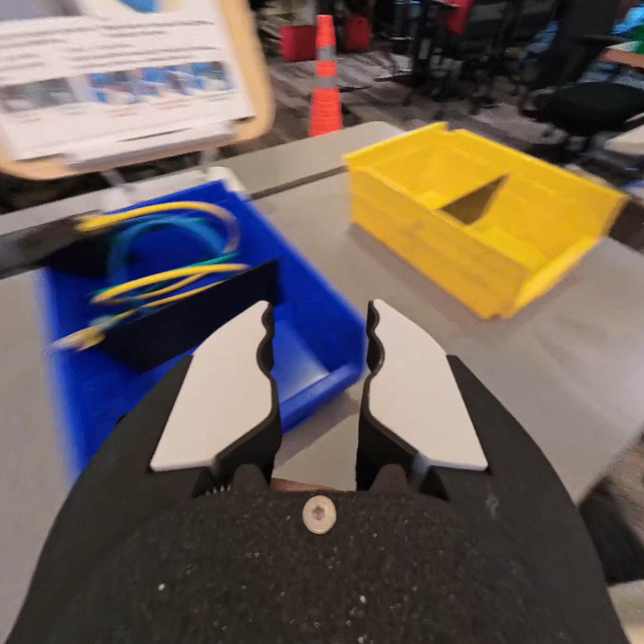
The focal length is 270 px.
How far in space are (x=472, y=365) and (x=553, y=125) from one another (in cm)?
204.4

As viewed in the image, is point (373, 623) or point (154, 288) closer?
point (373, 623)

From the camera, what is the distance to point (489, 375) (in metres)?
0.306

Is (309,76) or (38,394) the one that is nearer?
(38,394)

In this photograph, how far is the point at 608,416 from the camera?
0.917 feet

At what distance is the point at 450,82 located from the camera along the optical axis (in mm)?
2530

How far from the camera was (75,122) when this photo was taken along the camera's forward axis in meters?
0.318

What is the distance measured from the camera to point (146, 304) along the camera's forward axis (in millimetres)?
297

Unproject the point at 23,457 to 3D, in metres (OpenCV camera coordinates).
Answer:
(-0.277, 0.126, 0.255)

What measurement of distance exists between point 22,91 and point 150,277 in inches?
11.00

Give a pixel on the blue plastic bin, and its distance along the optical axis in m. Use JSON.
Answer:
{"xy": [315, 336], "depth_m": 0.302}

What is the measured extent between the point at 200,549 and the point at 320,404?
0.209 metres

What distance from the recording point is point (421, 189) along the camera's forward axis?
1.705 ft

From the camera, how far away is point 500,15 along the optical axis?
2.097 metres

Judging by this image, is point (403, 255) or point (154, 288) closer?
point (154, 288)

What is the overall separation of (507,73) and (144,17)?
410.7 cm

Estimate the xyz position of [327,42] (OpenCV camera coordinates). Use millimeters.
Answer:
(29, -1504, 1485)

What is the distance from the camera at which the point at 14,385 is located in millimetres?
296
